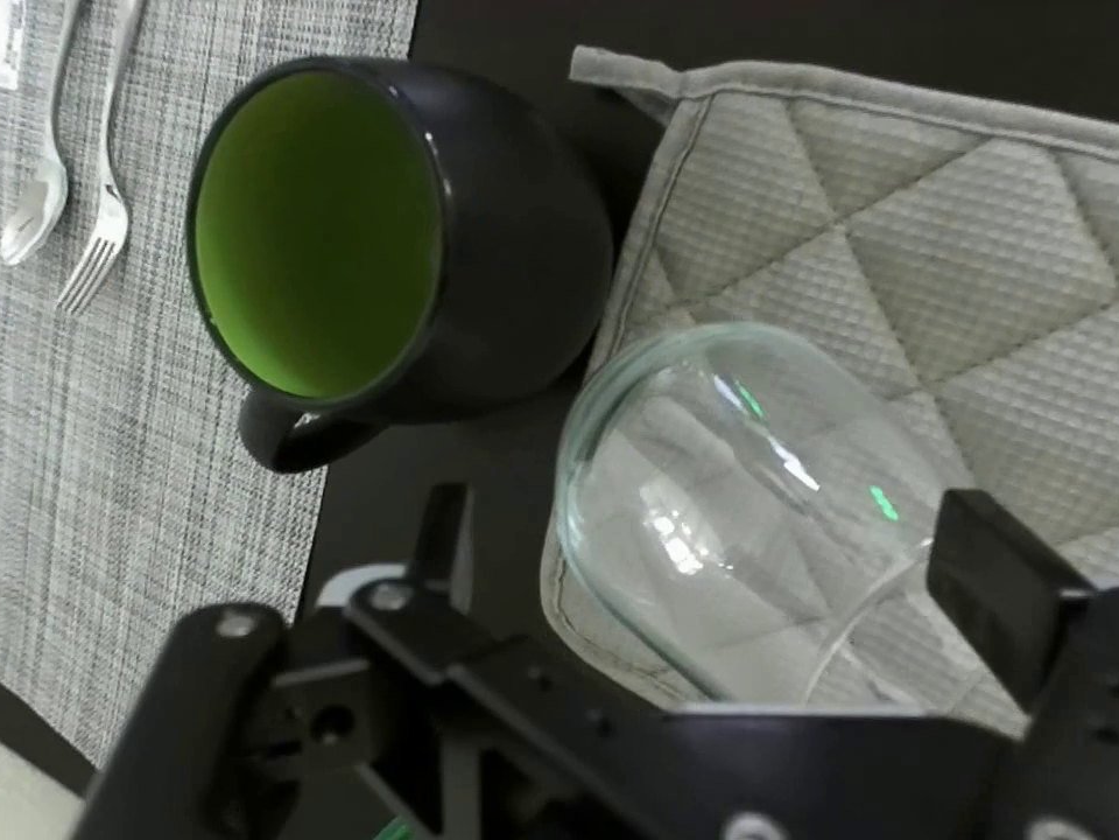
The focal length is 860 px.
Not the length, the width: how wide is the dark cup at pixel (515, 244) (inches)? about 4.5 in
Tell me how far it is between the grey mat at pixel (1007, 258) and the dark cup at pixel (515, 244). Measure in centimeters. about 13.4 cm
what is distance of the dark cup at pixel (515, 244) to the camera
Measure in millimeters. about 214 mm
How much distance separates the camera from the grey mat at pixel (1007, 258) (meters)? about 0.232 m
